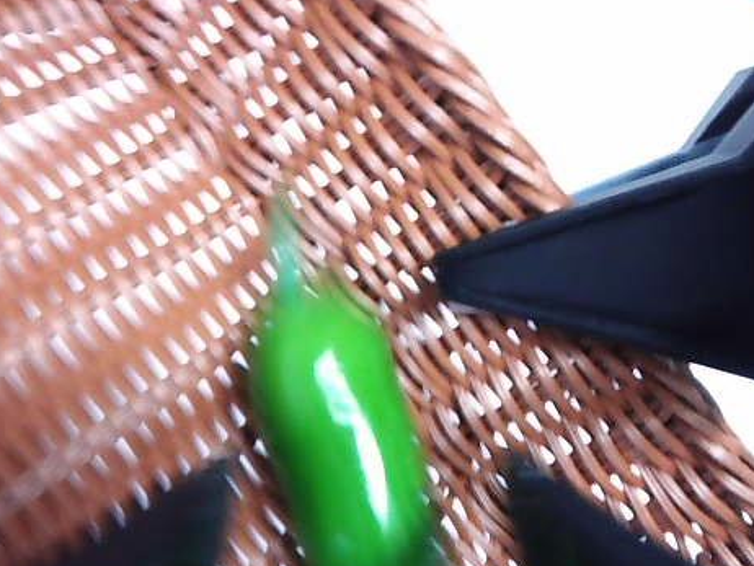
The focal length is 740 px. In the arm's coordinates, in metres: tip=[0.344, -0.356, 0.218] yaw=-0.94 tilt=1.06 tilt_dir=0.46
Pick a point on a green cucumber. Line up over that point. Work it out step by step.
Green cucumber: at (343, 457)
Going straight down, the gripper lands at: (356, 495)
Offset right in the image ~ -0.003 m
Offset up in the image ~ 0.006 m
Image right, in the arm's axes = (cos(yaw), sin(yaw)) = (cos(-0.94), sin(-0.94)) = (0.590, -0.808)
Image up, in the arm's axes = (-sin(yaw), cos(yaw)) = (0.808, 0.590)
Move = offset right * image right + offset up * image up = -0.003 * (0.590, -0.808) + 0.006 * (0.808, 0.590) = (0.003, 0.006) m
New position = tip + move = (0.344, -0.356) + (0.003, 0.006) = (0.347, -0.350) m
Length of the move = sqrt(0.003**2 + 0.006**2) = 0.007 m
Lined up to begin with (within 0.02 m)? 0.007 < 0.02, so yes
